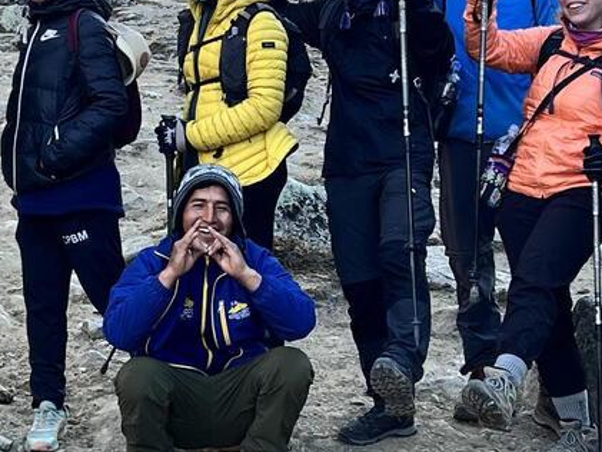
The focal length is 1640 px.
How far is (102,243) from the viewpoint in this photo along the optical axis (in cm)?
624

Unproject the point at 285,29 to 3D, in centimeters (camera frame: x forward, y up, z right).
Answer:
(627, 76, -6)

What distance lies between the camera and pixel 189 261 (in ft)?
18.4

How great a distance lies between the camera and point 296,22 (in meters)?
6.49

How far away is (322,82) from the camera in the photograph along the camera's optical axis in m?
18.7

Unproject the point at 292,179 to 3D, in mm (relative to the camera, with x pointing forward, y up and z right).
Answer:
(11524, 328, -67)

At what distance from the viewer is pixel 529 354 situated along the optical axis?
6.05 m

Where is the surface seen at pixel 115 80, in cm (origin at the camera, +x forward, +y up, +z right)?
(603, 54, -69)

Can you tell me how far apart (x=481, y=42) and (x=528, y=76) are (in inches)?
10.5

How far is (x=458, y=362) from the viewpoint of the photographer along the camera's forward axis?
8055 mm

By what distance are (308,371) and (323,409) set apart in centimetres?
138

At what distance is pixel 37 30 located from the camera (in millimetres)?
6172

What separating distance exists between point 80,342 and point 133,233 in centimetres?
256

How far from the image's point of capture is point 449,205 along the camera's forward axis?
690cm

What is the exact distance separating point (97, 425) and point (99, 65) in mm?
1567

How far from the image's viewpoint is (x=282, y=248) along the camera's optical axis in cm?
996

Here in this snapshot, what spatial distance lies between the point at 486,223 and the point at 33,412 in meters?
2.04

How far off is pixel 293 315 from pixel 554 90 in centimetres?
131
